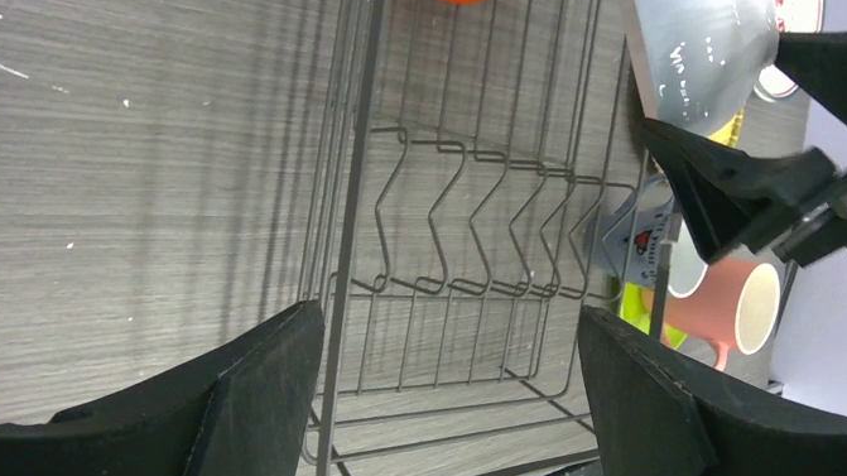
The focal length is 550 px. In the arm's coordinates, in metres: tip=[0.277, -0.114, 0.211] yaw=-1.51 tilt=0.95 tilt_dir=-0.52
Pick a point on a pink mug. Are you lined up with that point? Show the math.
Pink mug: pixel (727, 315)
Going straight down, the gripper lands at: (235, 243)
Error right in the picture ≈ 0.373 m
Error up in the picture ≈ -0.079 m
Picture right, in the arm's axes = (cos(yaw), sin(yaw)) = (cos(-1.51), sin(-1.51)) = (0.061, -0.998)
Picture up, in the arm's axes = (-sin(yaw), cos(yaw)) = (0.998, 0.061)
Move = error right × picture right + error up × picture up = 0.373 × (0.061, -0.998) + (-0.079) × (0.998, 0.061) = (-0.056, -0.377) m
Target = tip + move = (0.277, -0.114) + (-0.056, -0.377) = (0.221, -0.491) m
Length of the move = √((-0.056)² + (-0.377)²) = 0.381 m
Lined up (within 0.02 m)? 0.381 ≥ 0.02, so no
